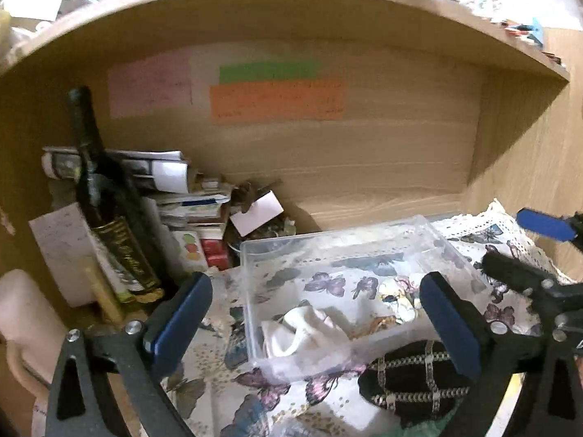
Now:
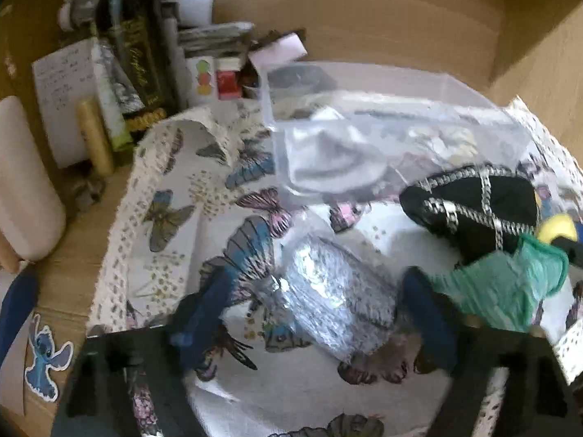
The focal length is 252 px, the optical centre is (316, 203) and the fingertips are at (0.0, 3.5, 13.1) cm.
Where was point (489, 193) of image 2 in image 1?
[432, 373]
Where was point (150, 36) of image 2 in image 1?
[135, 231]
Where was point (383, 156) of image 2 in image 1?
[349, 339]
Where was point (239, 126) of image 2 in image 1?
[228, 301]
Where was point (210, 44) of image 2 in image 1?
[192, 220]
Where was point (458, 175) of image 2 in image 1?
[407, 361]
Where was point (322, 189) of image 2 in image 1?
[299, 375]
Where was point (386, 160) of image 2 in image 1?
[353, 340]
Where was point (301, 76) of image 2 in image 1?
[279, 244]
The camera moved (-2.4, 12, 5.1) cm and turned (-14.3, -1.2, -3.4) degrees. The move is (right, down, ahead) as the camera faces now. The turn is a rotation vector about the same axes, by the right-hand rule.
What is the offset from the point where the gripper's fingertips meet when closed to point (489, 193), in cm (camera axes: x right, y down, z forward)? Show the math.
Same point in image 1: (432, 373)
Lens distortion: too large to triangulate
Depth ≈ 14.4 cm
Right of the camera ≈ 12.0 cm
Down from the camera ≈ -0.7 cm
From the fingertips = (right, down, depth) − fingertips = (12.0, -0.7, 14.4) − (0.0, 3.5, 13.1) = (12.0, -4.2, 1.3) cm
If I closed now, would that point be between the fingertips? no
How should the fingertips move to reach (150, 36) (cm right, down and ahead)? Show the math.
Same point in image 1: (135, 231)
Lens distortion: too large to triangulate
Depth ≈ 15.8 cm
Right of the camera ≈ -15.5 cm
Down from the camera ≈ -15.6 cm
From the fingertips = (right, down, depth) − fingertips = (-15.5, -15.6, 15.8) − (0.0, 3.5, 13.1) = (-15.5, -19.1, 2.7) cm
If I closed now, would that point be between the fingertips? no
